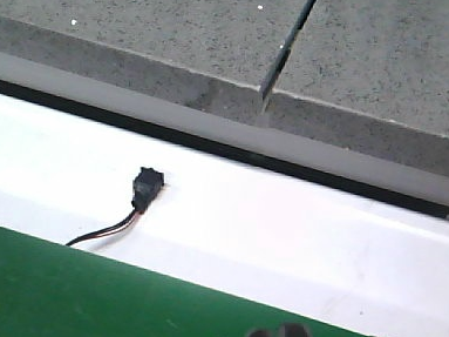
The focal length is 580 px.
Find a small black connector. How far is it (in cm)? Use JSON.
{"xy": [149, 182], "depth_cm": 48.9}
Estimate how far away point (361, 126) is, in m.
0.450
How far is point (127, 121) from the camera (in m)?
0.548
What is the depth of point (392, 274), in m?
0.464
